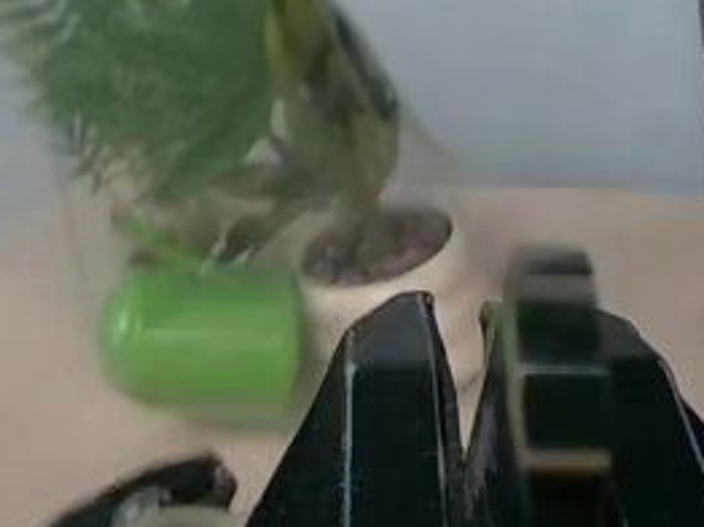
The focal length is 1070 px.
The breadth of the green cup located at (208, 329) is about 9.2 cm.
Along the camera's viewing axis, the green cup located at (208, 329) is 47.3 cm out.
